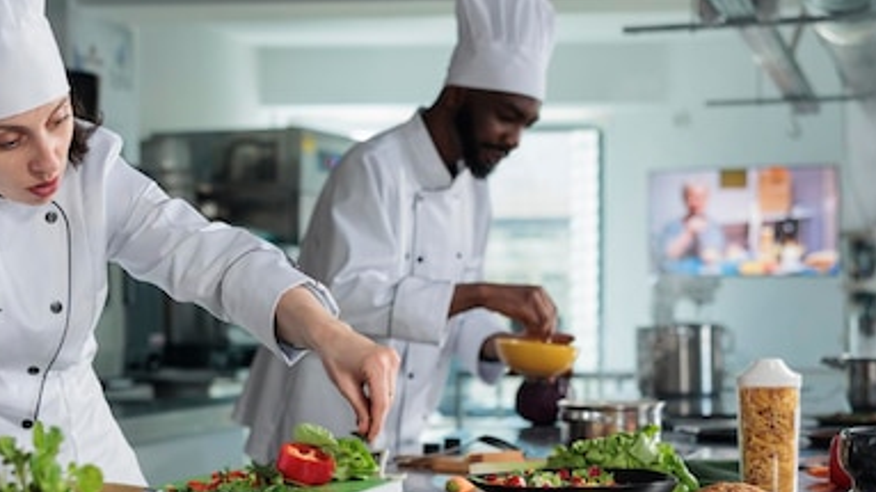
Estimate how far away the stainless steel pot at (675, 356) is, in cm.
523.8
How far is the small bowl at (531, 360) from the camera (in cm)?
355.7
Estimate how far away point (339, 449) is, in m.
2.471
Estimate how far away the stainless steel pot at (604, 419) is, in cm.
335.5
